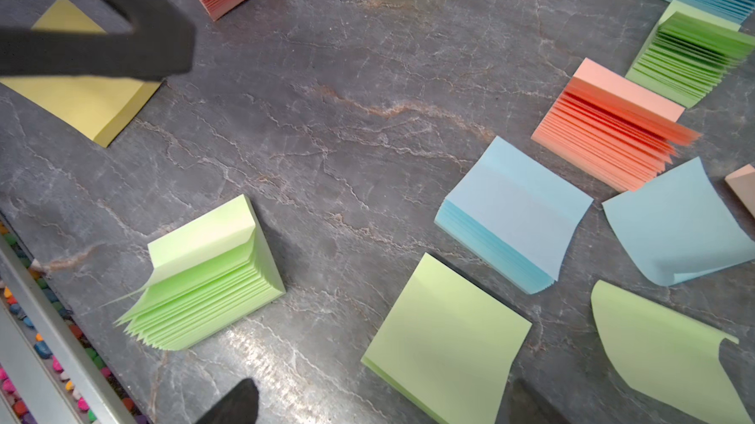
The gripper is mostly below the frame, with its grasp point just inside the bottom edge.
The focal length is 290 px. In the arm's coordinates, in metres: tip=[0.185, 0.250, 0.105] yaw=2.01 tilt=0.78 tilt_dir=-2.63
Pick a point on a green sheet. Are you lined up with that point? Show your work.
Green sheet: pixel (446, 343)
Where the gripper would land if lowered vertically: (389, 369)
Gap right in the image ≈ 0.035 m
Gap up in the image ≈ 0.013 m
Image right, in the arm's axes = (cos(yaw), sin(yaw)) = (cos(2.01), sin(2.01)) = (-0.425, 0.905)
Image up, in the arm's axes = (-sin(yaw), cos(yaw)) = (-0.905, -0.425)
Move = gap right × image right + gap up × image up = 0.035 × (-0.425, 0.905) + 0.013 × (-0.905, -0.425) = (-0.027, 0.026) m
Goal = tip + move = (0.185, 0.250) + (-0.027, 0.026) = (0.158, 0.276) m
Length of the move = √((-0.027)² + 0.026²) = 0.037 m
Lined up (within 0.02 m)? 0.037 ≥ 0.02, so no
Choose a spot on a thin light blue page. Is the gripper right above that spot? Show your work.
Thin light blue page: pixel (514, 196)
Where the gripper would land if lowered vertically: (389, 369)
Gap right in the image ≈ 0.085 m
Gap up in the image ≈ 0.104 m
Image right, in the arm's axes = (cos(yaw), sin(yaw)) = (cos(2.01), sin(2.01)) = (-0.425, 0.905)
Image up, in the arm's axes = (-sin(yaw), cos(yaw)) = (-0.905, -0.425)
Move = gap right × image right + gap up × image up = 0.085 × (-0.425, 0.905) + 0.104 × (-0.905, -0.425) = (-0.130, 0.033) m
Goal = tip + move = (0.185, 0.250) + (-0.130, 0.033) = (0.055, 0.283) m
Length of the move = √((-0.130)² + 0.033²) = 0.134 m
Lined up (within 0.02 m)? 0.134 ≥ 0.02, so no
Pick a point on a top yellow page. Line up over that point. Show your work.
Top yellow page: pixel (95, 103)
Where the gripper would land if lowered vertically: (389, 369)
Gap right in the image ≈ -0.246 m
Gap up in the image ≈ 0.186 m
Image right, in the arm's axes = (cos(yaw), sin(yaw)) = (cos(2.01), sin(2.01)) = (-0.425, 0.905)
Image up, in the arm's axes = (-sin(yaw), cos(yaw)) = (-0.905, -0.425)
Move = gap right × image right + gap up × image up = -0.246 × (-0.425, 0.905) + 0.186 × (-0.905, -0.425) = (-0.064, -0.302) m
Goal = tip + move = (0.185, 0.250) + (-0.064, -0.302) = (0.121, -0.052) m
Length of the move = √((-0.064)² + (-0.302)²) = 0.309 m
Lined up already (within 0.02 m)? 0.309 ≥ 0.02, so no
